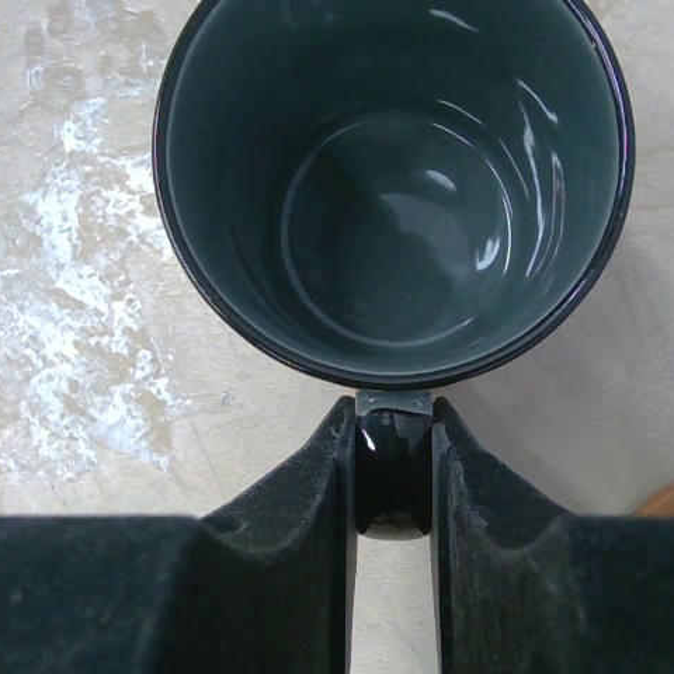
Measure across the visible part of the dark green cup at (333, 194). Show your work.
Real span ≈ 8.9 cm
Edge pixels: (157, 194), (628, 194)
Span in pixels = 628 − 157 = 471 px
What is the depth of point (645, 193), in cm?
20.9
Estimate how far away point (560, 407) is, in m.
0.205
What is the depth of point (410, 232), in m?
0.180
